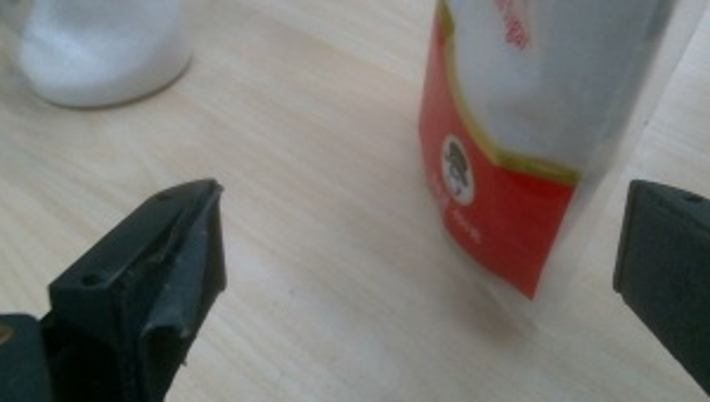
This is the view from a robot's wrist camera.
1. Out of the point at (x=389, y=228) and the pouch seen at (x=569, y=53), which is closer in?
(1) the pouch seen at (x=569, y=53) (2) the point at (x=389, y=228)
(1) the pouch seen at (x=569, y=53)
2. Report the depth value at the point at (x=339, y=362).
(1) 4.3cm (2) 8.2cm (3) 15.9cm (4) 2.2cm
(3) 15.9cm
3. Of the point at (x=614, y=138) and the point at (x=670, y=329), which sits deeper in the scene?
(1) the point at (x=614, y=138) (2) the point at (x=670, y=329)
(1) the point at (x=614, y=138)
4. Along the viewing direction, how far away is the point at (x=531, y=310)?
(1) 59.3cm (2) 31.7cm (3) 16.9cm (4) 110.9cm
(3) 16.9cm
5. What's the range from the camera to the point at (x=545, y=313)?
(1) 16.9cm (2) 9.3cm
(1) 16.9cm
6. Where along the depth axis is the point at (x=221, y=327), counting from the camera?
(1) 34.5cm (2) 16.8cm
(2) 16.8cm
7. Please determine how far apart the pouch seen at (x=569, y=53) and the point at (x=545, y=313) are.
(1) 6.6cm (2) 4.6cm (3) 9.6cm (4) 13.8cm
(3) 9.6cm
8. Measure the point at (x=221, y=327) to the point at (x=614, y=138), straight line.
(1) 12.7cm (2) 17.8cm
(1) 12.7cm
